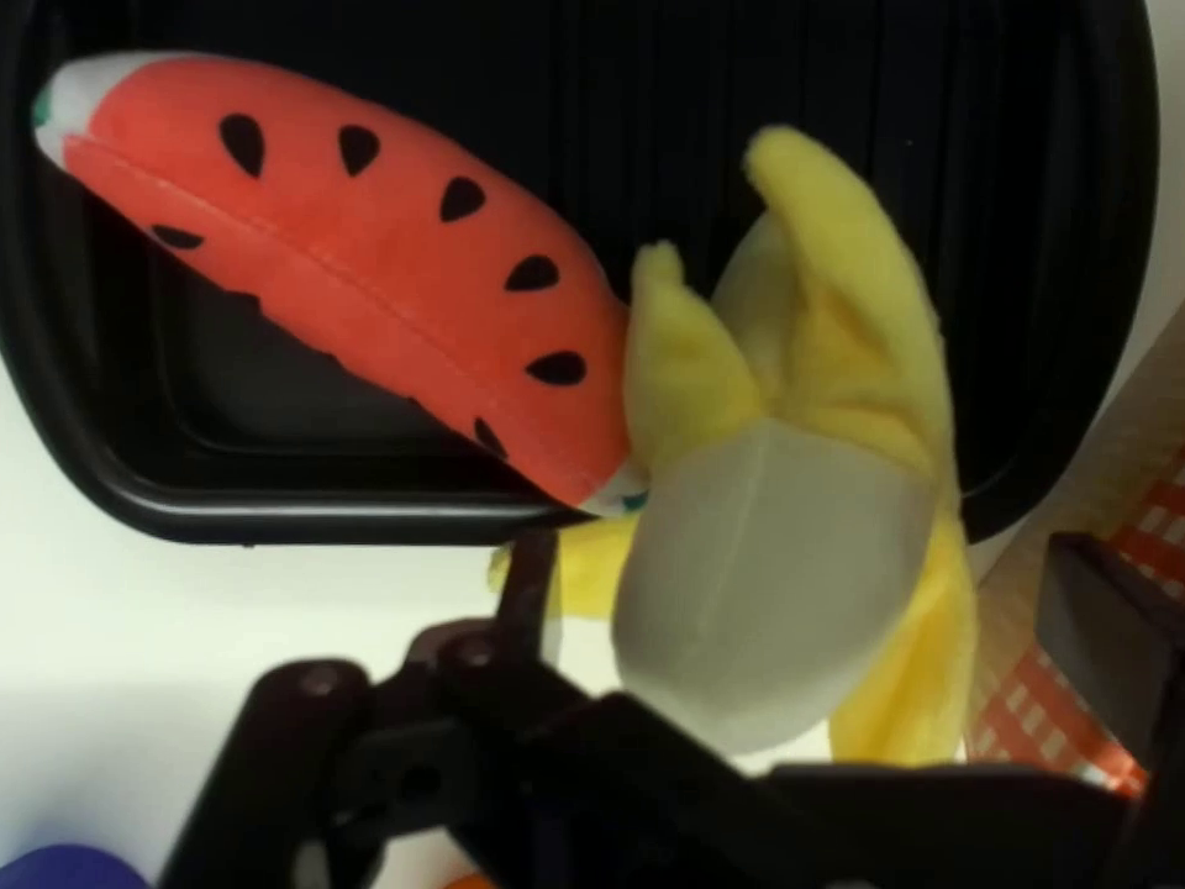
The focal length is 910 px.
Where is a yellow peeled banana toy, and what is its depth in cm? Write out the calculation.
Pixel: (780, 584)
Endpoints: (756, 748), (798, 132)
Span in the image = √((798 - 756)² + (748 - 132)²) = 617 px
Real span ≈ 10.4 cm
Depth = focal length × real span / span in the image = 910 × 10.4 / 617 = 15.3 cm
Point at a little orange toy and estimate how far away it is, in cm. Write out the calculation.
Pixel: (336, 214)
Endpoints: (310, 346), (442, 136)
Span in the image = √((442 - 310)² + (346 - 136)²) = 248 px
Real span ≈ 5.2 cm
Depth = focal length × real span / span in the image = 910 × 5.2 / 248 = 19.1 cm
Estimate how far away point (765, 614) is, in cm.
14.0
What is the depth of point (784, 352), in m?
0.159
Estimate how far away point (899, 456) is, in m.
0.151
